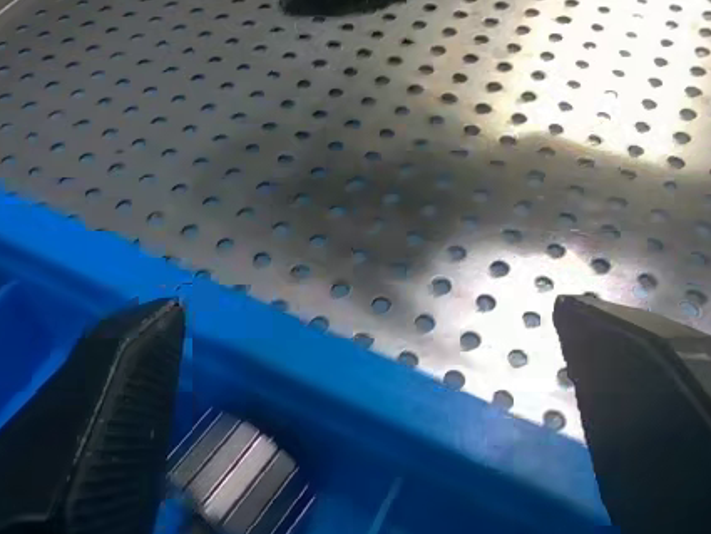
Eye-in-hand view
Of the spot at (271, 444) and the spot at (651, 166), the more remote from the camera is the spot at (651, 166).
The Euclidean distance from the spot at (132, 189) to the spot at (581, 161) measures 17 centimetres.
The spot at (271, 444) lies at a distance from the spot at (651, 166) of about 19 centimetres.
